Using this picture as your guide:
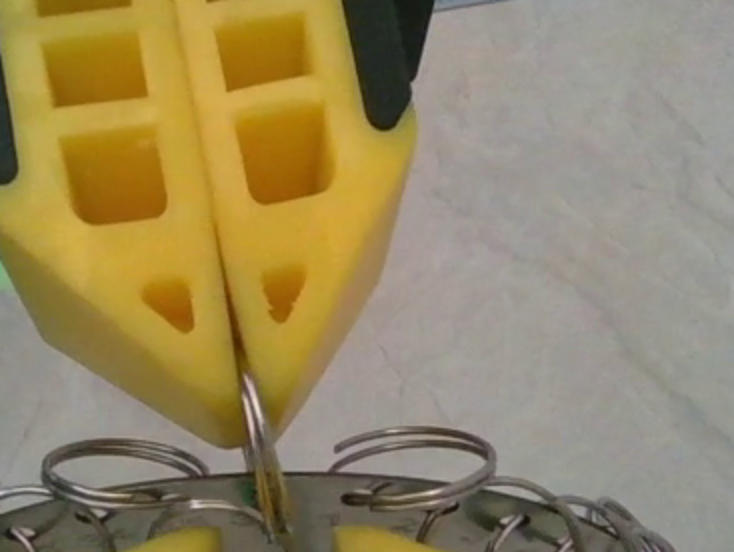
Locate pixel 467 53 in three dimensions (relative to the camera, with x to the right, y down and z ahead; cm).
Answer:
(7.7, -17.6, 63.3)

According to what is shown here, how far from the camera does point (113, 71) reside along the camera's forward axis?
8.4 centimetres

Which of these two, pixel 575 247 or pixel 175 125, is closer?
pixel 175 125

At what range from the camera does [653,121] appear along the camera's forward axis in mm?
565

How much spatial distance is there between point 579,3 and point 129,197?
666 millimetres

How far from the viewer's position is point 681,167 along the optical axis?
530 mm

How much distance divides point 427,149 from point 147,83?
47.6 cm

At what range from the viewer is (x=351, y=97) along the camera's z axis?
8.7 centimetres

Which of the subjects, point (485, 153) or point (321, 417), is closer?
point (321, 417)

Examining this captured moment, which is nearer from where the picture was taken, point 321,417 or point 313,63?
point 313,63

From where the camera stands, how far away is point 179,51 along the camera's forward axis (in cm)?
8.4

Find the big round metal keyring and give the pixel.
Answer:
(259, 453)

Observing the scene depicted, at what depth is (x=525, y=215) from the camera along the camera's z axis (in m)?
0.501

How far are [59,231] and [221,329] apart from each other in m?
0.019

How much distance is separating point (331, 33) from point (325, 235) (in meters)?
0.023

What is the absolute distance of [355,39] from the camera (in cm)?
8.8

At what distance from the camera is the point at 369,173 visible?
8.6 cm

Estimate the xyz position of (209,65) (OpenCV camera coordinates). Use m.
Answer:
(-0.017, -0.023, 0.083)
